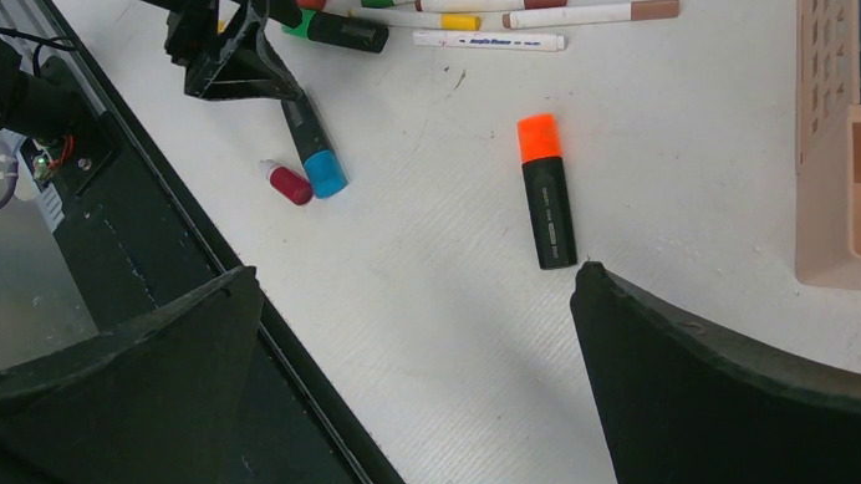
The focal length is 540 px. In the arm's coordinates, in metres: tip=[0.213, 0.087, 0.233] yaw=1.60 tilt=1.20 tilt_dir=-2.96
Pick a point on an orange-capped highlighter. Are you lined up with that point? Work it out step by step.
Orange-capped highlighter: at (538, 133)
Spot straight below the gripper: (549, 331)
Gap right in the image ~ 0.005 m (as if seen from straight overhead; perspective puts the point's pixel left of the landing spot)
Gap up in the image ~ 0.131 m
Image right, in the arm's axes = (cos(yaw), sin(yaw)) = (cos(1.60), sin(1.60)) = (-0.029, 1.000)
Image up, in the arm's axes = (-sin(yaw), cos(yaw)) = (-1.000, -0.029)
Move = gap right * image right + gap up * image up = 0.005 * (-0.029, 1.000) + 0.131 * (-1.000, -0.029) = (-0.131, 0.001) m
Target = tip + move = (0.213, 0.087) + (-0.131, 0.001) = (0.082, 0.088) m
Length of the move = sqrt((-0.131)**2 + 0.001**2) = 0.131 m
Lined up (within 0.02 m)? 0.131 >= 0.02, so no
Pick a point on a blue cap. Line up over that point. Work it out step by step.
Blue cap: at (321, 168)
Spot straight below the gripper: (549, 331)
Gap right in the image ~ -0.166 m
Gap up in the image ~ 0.131 m
Image right, in the arm's axes = (cos(yaw), sin(yaw)) = (cos(1.60), sin(1.60)) = (-0.029, 1.000)
Image up, in the arm's axes = (-sin(yaw), cos(yaw)) = (-1.000, -0.029)
Move = gap right * image right + gap up * image up = -0.166 * (-0.029, 1.000) + 0.131 * (-1.000, -0.029) = (-0.126, -0.170) m
Target = tip + move = (0.213, 0.087) + (-0.126, -0.170) = (0.087, -0.083) m
Length of the move = sqrt((-0.126)**2 + (-0.170)**2) = 0.212 m
Lined up before the move (within 0.02 m)? 0.212 >= 0.02, so no
